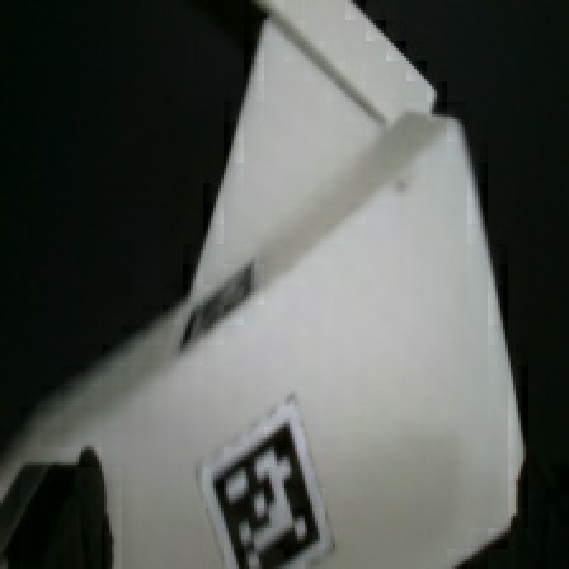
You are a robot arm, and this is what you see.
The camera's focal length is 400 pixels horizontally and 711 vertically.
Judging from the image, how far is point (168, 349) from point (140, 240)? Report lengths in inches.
approximately 6.4 inches
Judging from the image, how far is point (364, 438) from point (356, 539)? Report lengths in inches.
approximately 0.6 inches
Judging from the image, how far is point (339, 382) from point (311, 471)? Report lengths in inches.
approximately 0.6 inches
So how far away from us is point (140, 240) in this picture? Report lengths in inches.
approximately 9.8 inches
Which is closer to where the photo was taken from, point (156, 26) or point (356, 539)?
point (356, 539)
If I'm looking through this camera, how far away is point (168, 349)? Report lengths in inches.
approximately 4.0 inches
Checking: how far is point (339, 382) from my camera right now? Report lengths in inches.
approximately 3.6 inches
